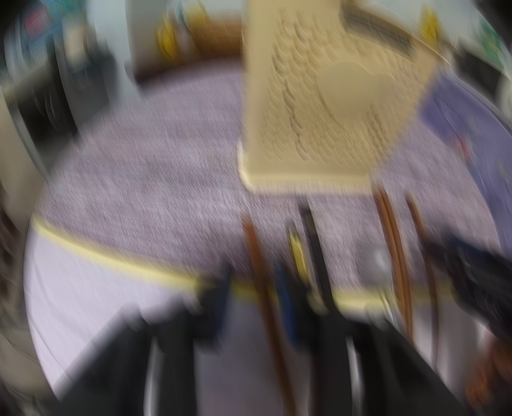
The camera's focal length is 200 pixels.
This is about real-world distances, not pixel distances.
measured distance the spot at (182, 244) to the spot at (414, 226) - 21.8 cm.
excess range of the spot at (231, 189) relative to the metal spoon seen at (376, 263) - 4.4 cm.
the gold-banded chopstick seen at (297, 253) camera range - 13.1 cm.
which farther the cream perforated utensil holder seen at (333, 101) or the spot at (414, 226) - The spot at (414, 226).
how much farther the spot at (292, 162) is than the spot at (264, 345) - 5.4 cm.
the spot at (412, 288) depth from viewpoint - 12.1 cm.
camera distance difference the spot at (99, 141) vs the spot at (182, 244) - 6.9 cm.
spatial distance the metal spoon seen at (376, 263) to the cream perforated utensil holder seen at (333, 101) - 11.3 cm.
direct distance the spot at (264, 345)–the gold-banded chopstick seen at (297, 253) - 6.4 cm.
